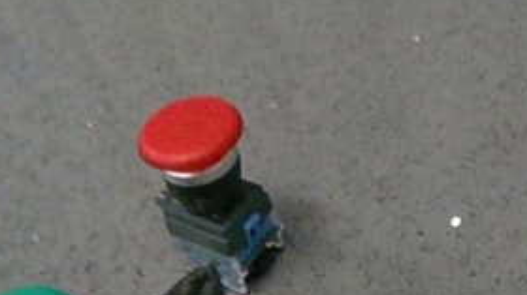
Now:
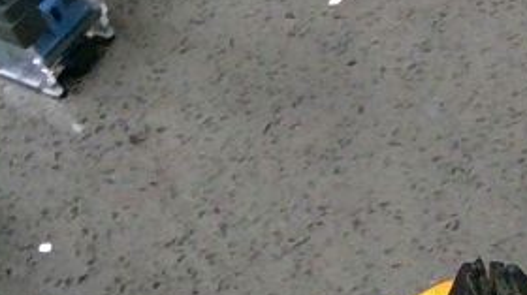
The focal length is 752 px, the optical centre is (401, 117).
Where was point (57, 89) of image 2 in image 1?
[243, 288]
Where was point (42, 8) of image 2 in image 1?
[246, 227]
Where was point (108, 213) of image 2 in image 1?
out of view
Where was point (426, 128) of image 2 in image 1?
out of view
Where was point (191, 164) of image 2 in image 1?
out of view
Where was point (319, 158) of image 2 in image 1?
out of view
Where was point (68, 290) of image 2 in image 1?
out of view
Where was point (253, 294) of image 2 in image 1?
out of view
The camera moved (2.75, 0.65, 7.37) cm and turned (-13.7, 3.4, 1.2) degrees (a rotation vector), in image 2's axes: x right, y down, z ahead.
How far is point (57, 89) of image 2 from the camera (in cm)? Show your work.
Match in image 1: (243, 288)
Lens distortion: small
Without the rotation = (243, 288) rotated by (13.7, -3.4, -1.2) degrees = (202, 110)
Parallax in x = 202 - 57 = 145 px
Pixels from centre = 202 - 401 = -199 px
Depth = (focal length * move right - pixels from centre * move ahead) / parallax = (752 * 2.75 - (-199) * 7.37) / 145 = (2068 - (-1466.63)) / 145 = 3534.63 / 145 = 24.4 cm
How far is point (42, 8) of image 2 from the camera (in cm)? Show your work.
Match in image 1: (246, 227)
Lens distortion: small
Without the rotation = (246, 227) rotated by (13.7, -3.4, -1.2) degrees = (200, 50)
Parallax in x = 200 - 42 = 158 px
Pixels from centre = 200 - 401 = -201 px
Depth = (focal length * move right - pixels from centre * move ahead) / parallax = (752 * 2.75 - (-201) * 7.37) / 158 = (2068 - (-1481.37)) / 158 = 3549.37 / 158 = 22.5 cm
